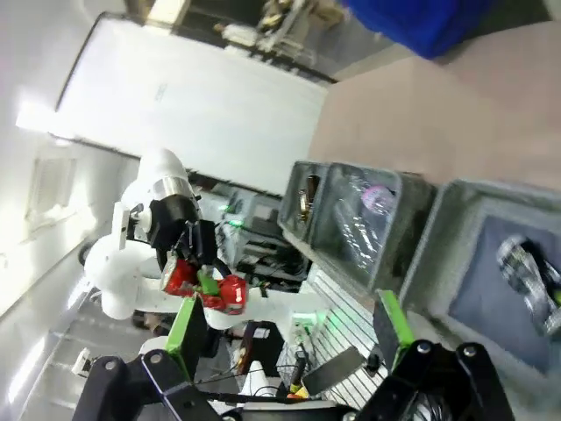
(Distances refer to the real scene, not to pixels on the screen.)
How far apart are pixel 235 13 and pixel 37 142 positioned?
3.989 metres

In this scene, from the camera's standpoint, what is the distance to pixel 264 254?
8.375 ft

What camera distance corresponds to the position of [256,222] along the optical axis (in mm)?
2513

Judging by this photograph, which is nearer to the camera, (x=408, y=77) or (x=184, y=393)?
(x=184, y=393)

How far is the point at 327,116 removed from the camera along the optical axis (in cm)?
108.7

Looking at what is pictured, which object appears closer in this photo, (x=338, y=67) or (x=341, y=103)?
(x=341, y=103)

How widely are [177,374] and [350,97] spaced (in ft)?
3.287

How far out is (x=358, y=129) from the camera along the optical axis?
863 millimetres

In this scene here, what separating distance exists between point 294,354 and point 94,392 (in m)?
1.062

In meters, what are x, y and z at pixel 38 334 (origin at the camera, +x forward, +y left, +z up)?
(2.471, 2.555, -1.225)

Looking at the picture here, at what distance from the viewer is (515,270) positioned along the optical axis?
11.80 inches

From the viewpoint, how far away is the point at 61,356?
2.753m

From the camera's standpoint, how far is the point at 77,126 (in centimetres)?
165.5

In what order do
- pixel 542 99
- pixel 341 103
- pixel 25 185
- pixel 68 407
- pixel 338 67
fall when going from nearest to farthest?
pixel 542 99 → pixel 341 103 → pixel 25 185 → pixel 68 407 → pixel 338 67

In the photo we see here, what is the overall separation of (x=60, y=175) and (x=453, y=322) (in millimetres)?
3367

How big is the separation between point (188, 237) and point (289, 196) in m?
0.617

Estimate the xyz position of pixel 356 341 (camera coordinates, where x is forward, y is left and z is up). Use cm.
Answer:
(84.4, -21.2, -35.3)

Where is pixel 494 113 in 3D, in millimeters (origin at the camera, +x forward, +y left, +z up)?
(422, -351, 171)

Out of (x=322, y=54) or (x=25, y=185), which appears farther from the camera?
(x=322, y=54)

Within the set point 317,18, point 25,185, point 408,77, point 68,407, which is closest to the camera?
point 408,77

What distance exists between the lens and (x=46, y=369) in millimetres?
2442

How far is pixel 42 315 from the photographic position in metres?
2.597

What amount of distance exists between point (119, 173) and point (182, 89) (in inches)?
140.75
